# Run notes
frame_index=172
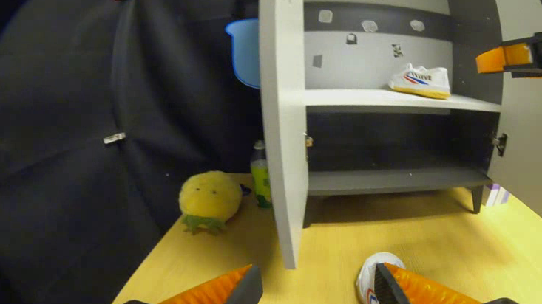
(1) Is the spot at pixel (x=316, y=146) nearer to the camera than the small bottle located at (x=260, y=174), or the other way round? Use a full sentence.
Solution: Of the small bottle located at (x=260, y=174) and the spot at pixel (x=316, y=146), the lower depth value goes to the small bottle located at (x=260, y=174).
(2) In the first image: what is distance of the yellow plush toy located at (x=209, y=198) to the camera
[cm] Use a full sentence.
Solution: The yellow plush toy located at (x=209, y=198) is at a depth of 52.6 centimetres.
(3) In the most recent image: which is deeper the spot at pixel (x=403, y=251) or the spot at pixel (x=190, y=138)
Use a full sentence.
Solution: In terms of distance to the camera, between the spot at pixel (x=403, y=251) and the spot at pixel (x=190, y=138) the larger belongs to the spot at pixel (x=190, y=138).
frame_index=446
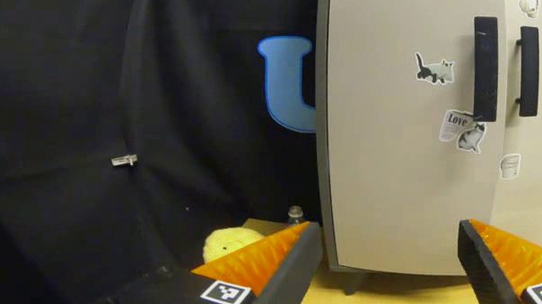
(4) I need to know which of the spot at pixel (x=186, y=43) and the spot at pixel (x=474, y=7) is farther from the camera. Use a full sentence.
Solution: Of the spot at pixel (x=186, y=43) and the spot at pixel (x=474, y=7), the more remote from the camera is the spot at pixel (x=186, y=43).
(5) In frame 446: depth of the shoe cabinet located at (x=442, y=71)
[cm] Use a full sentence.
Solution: Along the camera's viewing axis, the shoe cabinet located at (x=442, y=71) is 28.6 centimetres out.
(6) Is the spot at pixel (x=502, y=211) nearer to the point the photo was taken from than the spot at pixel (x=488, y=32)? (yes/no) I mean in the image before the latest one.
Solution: No
